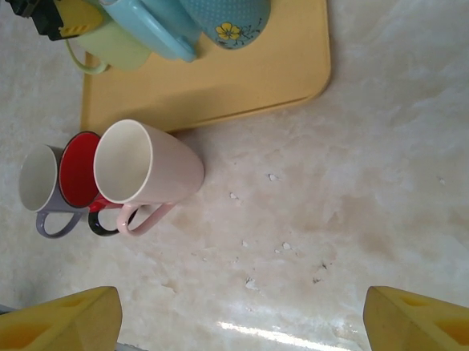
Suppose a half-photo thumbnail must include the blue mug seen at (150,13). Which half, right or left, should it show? left
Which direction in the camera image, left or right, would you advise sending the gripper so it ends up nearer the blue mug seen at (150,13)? left
